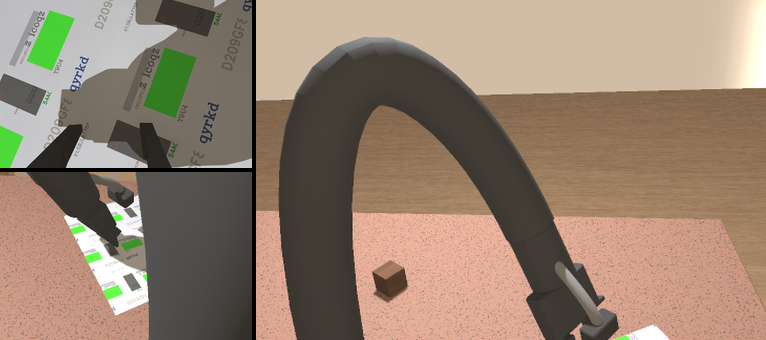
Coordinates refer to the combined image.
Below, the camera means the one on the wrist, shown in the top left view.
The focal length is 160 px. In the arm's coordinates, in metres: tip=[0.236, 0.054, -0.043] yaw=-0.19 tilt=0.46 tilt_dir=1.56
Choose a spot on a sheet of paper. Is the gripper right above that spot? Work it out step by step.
Sheet of paper: at (131, 81)
Spot straight below the gripper: (113, 125)
Gap right in the picture: about 0.013 m
Gap up in the picture: about 0.029 m
Picture right, in the arm's axes = (cos(yaw), sin(yaw)) = (cos(-0.19), sin(-0.19)) = (0.982, -0.189)
Picture up, in the arm's axes = (-sin(yaw), cos(yaw)) = (0.189, 0.982)
Move = gap right * picture right + gap up * picture up = 0.013 * (0.982, -0.189) + 0.029 * (0.189, 0.982) = (0.018, 0.026) m
Target = tip + move = (0.236, 0.054) + (0.018, 0.026) = (0.254, 0.080) m
Length of the move = sqrt(0.018^2 + 0.026^2) = 0.032 m
Lined up (within 0.02 m)? 0.032 >= 0.02, so no
